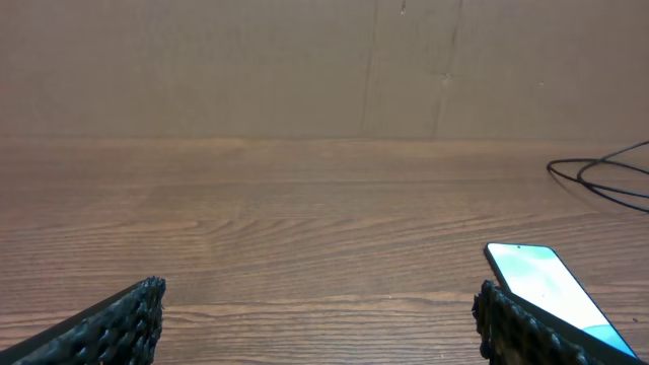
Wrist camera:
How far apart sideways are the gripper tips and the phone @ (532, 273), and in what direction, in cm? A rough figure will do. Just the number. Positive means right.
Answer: 21
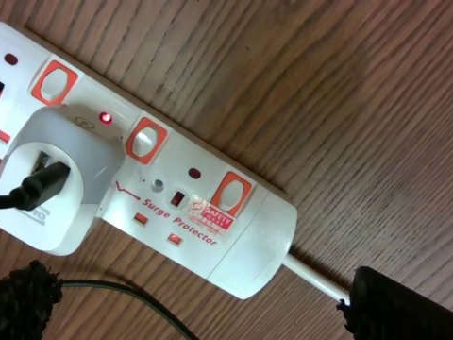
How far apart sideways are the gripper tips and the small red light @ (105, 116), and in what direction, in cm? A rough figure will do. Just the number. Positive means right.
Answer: -5
